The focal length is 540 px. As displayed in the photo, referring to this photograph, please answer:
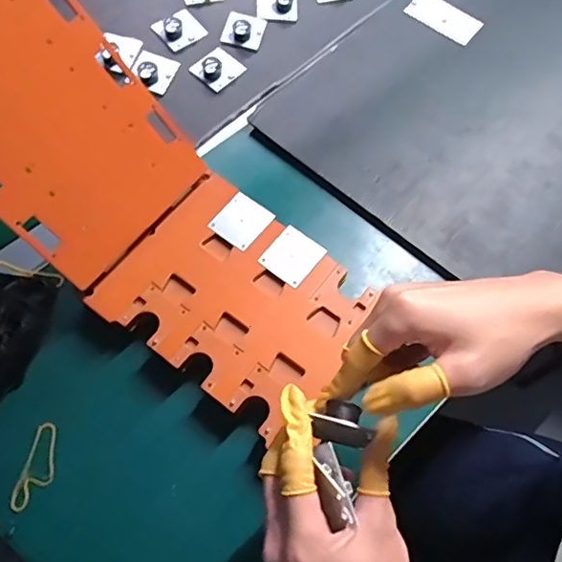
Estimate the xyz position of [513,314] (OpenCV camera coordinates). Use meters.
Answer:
(0.135, 0.020, 0.302)

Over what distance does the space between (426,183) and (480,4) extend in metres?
0.267

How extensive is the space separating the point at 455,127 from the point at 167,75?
322mm

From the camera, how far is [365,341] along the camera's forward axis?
0.312 m

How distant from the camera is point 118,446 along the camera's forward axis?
466 millimetres

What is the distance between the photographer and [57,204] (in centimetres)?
44.2

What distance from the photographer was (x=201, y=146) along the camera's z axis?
57.9 centimetres

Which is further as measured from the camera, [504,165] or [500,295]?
[504,165]

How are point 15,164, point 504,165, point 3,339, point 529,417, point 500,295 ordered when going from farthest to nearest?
point 529,417, point 504,165, point 3,339, point 15,164, point 500,295

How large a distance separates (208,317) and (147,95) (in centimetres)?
19.8

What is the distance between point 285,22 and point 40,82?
32.5 cm

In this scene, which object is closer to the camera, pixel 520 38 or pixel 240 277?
pixel 240 277

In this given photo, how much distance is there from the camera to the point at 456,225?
526 mm

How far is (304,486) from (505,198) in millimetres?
384

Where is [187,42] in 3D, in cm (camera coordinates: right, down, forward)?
(-10.6, -27.2, 61.5)

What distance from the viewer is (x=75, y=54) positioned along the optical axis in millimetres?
431

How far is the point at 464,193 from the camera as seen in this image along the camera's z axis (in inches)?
21.23

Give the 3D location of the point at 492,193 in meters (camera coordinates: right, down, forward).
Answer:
(0.220, -0.091, 0.541)

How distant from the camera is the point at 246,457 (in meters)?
0.458

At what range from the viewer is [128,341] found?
485 mm

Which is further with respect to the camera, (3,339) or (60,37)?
(3,339)

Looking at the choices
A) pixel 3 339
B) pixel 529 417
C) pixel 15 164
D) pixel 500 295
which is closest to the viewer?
pixel 500 295

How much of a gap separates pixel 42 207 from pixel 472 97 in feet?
1.500
